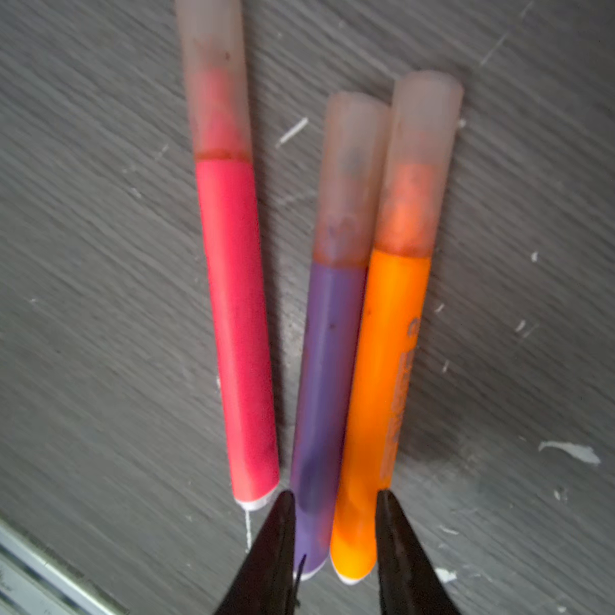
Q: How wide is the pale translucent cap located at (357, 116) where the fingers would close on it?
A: Around 15 millimeters
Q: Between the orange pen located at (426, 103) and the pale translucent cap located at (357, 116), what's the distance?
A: Around 15 millimeters
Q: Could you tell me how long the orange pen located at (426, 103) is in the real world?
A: Around 132 millimeters
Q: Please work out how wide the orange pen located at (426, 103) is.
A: Around 15 millimeters
